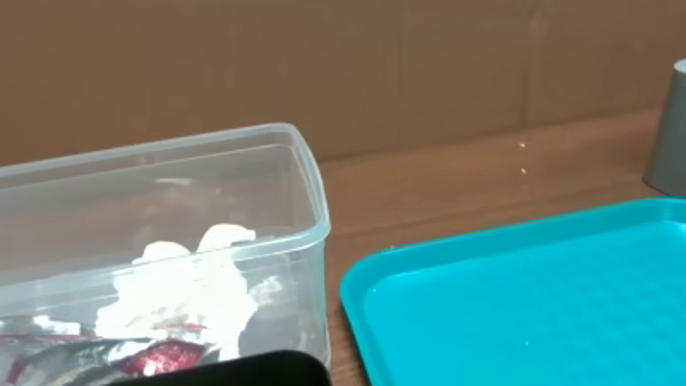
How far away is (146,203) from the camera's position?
42.7 centimetres

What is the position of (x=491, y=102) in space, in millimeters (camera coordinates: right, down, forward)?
(161, -99, 636)

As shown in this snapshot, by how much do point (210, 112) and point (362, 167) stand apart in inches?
6.70

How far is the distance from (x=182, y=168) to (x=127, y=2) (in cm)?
20.0

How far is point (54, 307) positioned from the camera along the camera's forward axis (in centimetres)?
27.2

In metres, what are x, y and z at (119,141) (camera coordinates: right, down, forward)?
(-0.235, -0.054, 0.571)

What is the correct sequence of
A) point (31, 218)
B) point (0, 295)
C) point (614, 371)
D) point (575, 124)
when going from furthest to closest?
point (575, 124)
point (31, 218)
point (614, 371)
point (0, 295)

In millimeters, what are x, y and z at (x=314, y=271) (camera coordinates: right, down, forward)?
(-15, 41, 289)

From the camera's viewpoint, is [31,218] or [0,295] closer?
[0,295]

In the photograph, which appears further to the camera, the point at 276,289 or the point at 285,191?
the point at 285,191

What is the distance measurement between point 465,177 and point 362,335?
0.264 m

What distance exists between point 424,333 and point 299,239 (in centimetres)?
12.6

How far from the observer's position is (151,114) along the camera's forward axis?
0.566m

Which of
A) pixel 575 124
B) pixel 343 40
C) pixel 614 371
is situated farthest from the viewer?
pixel 575 124

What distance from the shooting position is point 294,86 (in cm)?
58.5

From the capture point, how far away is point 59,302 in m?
0.270

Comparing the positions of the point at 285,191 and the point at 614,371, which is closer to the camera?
the point at 614,371

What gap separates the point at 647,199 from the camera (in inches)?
17.89

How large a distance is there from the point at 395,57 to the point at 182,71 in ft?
0.712

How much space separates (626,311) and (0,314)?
364mm

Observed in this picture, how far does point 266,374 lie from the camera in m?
0.290

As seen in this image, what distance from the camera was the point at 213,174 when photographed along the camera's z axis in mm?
426

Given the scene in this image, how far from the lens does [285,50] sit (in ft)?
1.860
